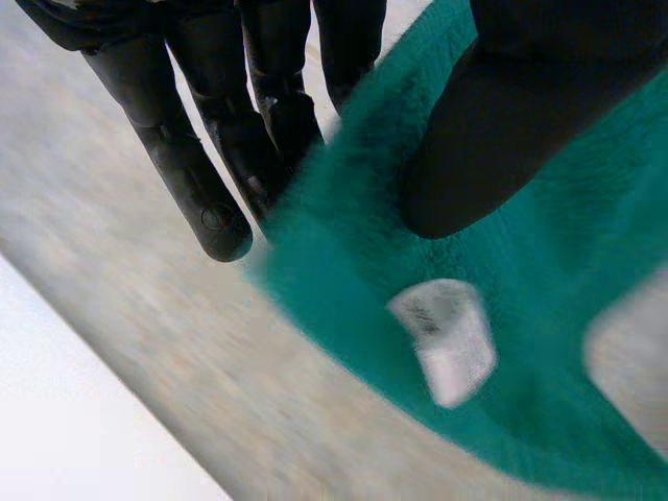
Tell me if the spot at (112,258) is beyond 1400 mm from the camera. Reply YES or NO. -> NO
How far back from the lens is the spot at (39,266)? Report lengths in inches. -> 25.9 in
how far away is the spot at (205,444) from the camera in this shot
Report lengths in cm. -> 55.8 cm
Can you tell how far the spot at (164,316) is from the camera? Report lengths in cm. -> 60.2 cm
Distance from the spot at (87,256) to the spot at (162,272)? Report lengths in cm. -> 13.8 cm
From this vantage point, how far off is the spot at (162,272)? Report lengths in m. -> 0.616 m
